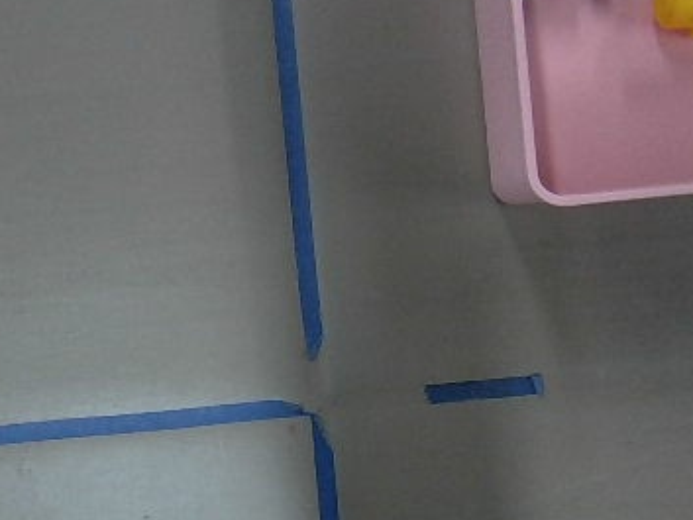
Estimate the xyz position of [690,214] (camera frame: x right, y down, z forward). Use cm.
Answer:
(17.7, -2.3, 48.8)

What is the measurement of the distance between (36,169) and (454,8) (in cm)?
23.0

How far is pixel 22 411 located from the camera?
462 millimetres

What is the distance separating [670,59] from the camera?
0.488 meters

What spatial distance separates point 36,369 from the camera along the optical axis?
0.463m

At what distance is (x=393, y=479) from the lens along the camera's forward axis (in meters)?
0.473

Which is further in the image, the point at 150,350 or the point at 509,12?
the point at 150,350

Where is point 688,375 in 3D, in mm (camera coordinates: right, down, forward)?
(178, 61, 485)

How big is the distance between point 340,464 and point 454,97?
199mm

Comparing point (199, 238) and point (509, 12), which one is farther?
point (199, 238)

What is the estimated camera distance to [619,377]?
0.483m

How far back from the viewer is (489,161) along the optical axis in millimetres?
470

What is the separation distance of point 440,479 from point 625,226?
163 mm

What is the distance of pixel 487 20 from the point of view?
447 millimetres

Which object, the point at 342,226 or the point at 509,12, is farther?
the point at 342,226

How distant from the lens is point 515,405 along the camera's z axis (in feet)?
1.570

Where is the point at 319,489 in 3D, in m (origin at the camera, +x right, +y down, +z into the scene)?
(-0.014, 0.121, 0.471)

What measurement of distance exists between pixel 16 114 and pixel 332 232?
6.83 inches

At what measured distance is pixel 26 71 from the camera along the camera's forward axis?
467 mm

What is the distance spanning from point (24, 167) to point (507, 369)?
272 mm

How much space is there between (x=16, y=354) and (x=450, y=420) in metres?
0.229
